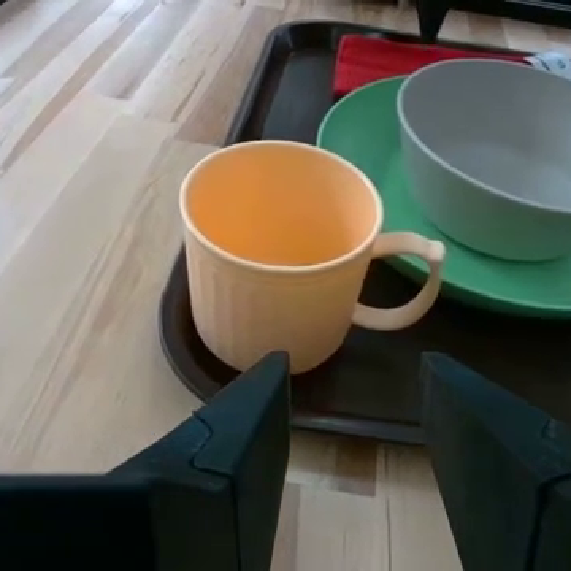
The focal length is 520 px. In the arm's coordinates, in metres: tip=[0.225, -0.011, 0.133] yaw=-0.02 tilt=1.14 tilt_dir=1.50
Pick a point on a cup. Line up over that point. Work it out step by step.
Cup: pixel (279, 252)
Spot straight below the gripper: below the image
Offset right in the image ≈ -0.022 m
Offset up in the image ≈ 0.150 m
Image right, in the arm's axes = (cos(yaw), sin(yaw)) = (cos(-0.02), sin(-0.02)) = (1.000, -0.020)
Image up, in the arm's axes = (-sin(yaw), cos(yaw)) = (0.020, 1.000)
Move = offset right × image right + offset up × image up = -0.022 × (1.000, -0.020) + 0.150 × (0.020, 1.000) = (-0.019, 0.150) m
Target = tip + move = (0.225, -0.011) + (-0.019, 0.150) = (0.206, 0.139) m
Distance to move = √((-0.019)² + 0.150²) = 0.151 m
Lined up before moving (within 0.02 m)? 0.151 ≥ 0.02, so no
